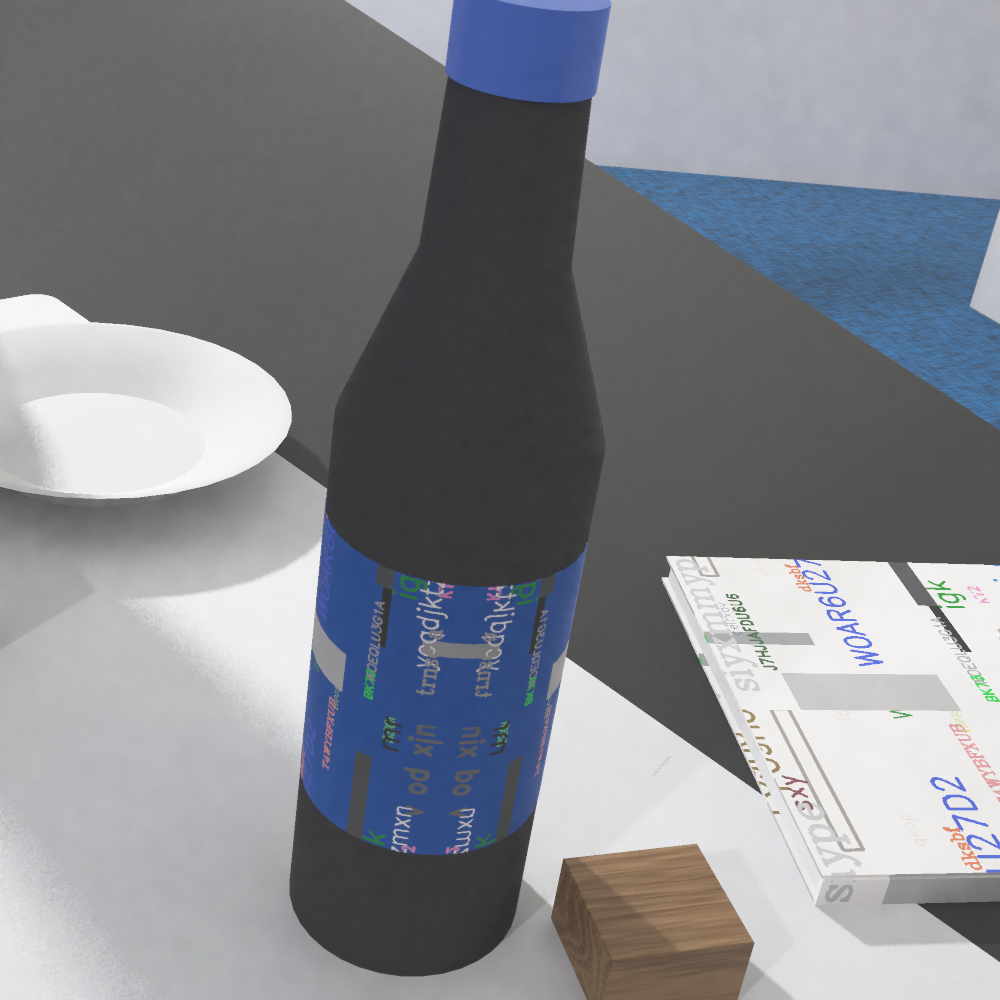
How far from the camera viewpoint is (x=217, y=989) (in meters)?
0.369

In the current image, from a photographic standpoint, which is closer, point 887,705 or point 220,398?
point 887,705

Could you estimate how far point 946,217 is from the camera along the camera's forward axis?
3466 millimetres

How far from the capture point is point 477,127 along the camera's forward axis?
29.4 centimetres

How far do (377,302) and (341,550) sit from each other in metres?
0.429

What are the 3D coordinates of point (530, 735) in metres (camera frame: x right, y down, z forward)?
(0.007, 0.054, 0.357)

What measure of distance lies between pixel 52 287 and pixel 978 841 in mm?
479

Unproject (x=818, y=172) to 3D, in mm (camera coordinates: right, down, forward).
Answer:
(731, -751, 3542)

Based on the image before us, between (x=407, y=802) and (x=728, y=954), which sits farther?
(x=728, y=954)

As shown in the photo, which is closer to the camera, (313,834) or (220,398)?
(313,834)

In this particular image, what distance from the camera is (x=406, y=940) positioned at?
1.228 feet

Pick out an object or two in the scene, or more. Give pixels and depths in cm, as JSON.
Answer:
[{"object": "plate", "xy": [128, 413], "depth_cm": 60.7}, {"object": "block", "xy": [650, 926], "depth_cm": 37.7}]

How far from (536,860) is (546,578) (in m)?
0.122

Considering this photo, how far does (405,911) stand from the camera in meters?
0.370

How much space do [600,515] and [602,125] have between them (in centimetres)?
293.0

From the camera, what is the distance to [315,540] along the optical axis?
551 millimetres

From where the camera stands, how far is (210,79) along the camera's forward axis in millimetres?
1048

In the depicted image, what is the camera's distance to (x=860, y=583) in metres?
0.558
